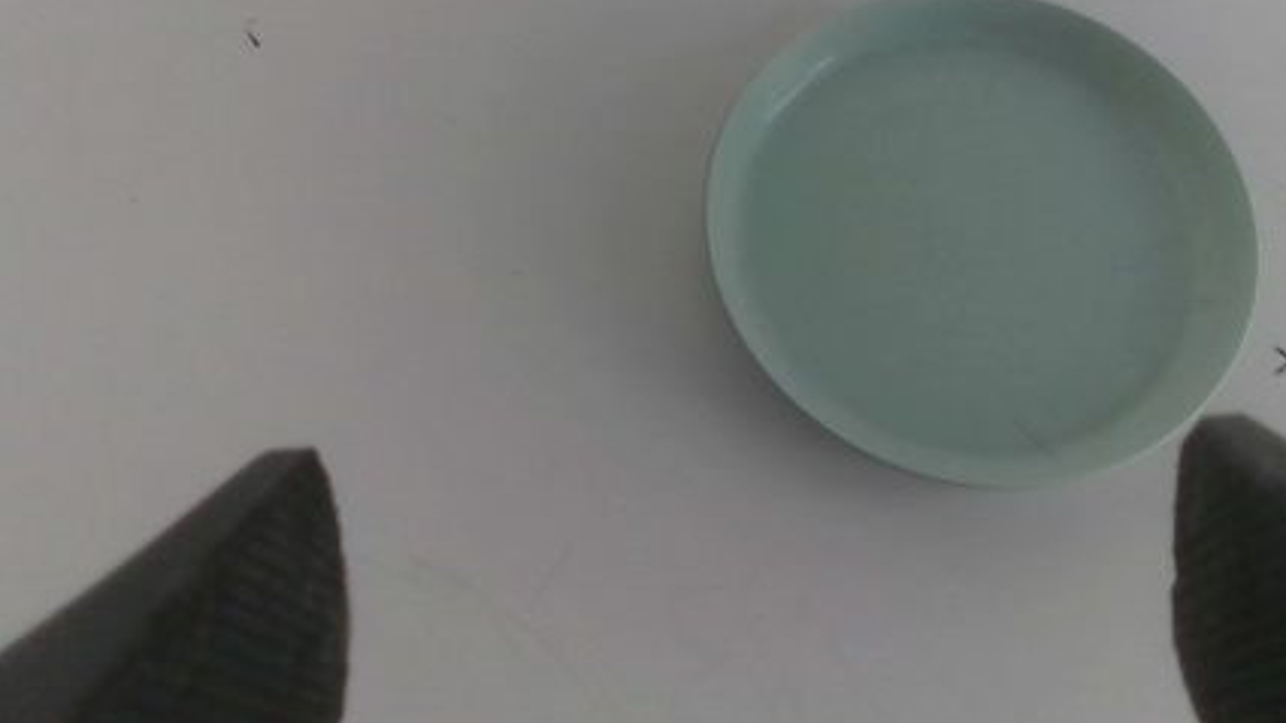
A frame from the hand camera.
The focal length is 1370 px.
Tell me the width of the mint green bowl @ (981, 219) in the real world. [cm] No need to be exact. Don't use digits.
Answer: eighteen centimetres
